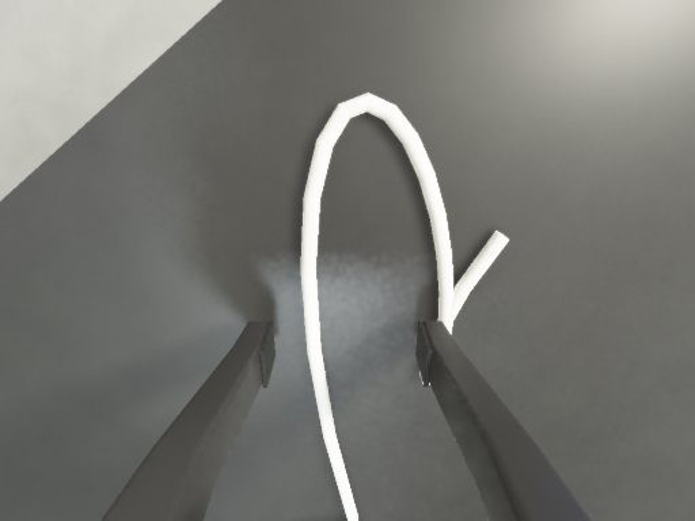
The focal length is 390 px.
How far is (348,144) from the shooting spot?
13.6 cm

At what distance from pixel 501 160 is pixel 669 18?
0.063 meters

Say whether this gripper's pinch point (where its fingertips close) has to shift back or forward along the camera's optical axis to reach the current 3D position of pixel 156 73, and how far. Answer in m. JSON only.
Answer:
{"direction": "back", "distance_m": 0.030}

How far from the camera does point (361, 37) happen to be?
12.3 cm

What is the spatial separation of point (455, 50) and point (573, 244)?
0.278ft

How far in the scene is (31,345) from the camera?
0.541 ft

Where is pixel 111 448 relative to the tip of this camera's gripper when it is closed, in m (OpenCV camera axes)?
(-0.112, 0.059, 0.033)

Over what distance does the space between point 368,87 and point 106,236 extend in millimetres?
109

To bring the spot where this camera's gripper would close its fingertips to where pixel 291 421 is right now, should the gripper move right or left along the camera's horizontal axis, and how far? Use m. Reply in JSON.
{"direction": "left", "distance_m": 0.026}

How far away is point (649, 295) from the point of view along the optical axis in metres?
0.161

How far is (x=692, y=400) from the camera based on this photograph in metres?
0.183

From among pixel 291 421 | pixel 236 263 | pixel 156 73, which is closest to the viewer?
pixel 156 73

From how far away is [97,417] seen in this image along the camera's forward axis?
0.593 feet

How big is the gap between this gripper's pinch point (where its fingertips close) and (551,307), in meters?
0.086

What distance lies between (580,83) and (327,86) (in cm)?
8.3

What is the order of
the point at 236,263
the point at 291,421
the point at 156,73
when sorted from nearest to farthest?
the point at 156,73
the point at 236,263
the point at 291,421

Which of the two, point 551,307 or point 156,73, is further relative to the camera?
point 551,307

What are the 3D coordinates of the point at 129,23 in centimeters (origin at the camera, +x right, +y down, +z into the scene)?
(-50.8, -55.3, 91.9)

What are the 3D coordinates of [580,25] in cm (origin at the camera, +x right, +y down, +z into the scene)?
(7.3, -7.3, 12.3)

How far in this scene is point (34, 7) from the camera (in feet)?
2.962

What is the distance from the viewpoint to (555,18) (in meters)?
0.122

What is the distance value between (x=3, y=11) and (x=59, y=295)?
45.94 inches

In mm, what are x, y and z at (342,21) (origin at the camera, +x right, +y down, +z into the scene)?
(-1, -74, 121)

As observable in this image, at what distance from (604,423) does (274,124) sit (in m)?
0.200

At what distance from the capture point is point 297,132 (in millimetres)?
134

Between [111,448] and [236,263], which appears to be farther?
[111,448]

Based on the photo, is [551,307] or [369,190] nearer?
[369,190]
